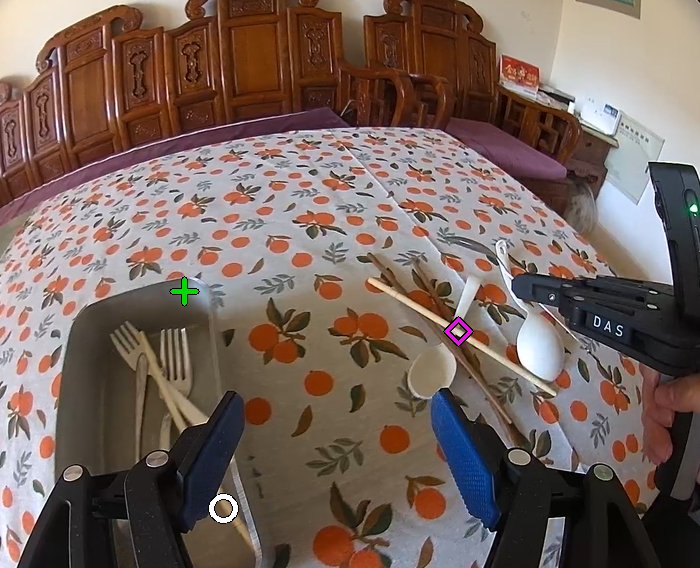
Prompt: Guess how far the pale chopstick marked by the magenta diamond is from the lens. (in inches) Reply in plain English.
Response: Depth: 9.9 in.

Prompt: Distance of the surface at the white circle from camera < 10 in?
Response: Yes.

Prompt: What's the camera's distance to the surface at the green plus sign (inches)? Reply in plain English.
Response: It's 8.5 in away.

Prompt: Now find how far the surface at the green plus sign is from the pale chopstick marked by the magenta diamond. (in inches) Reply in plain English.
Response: It comes to 8.7 in.

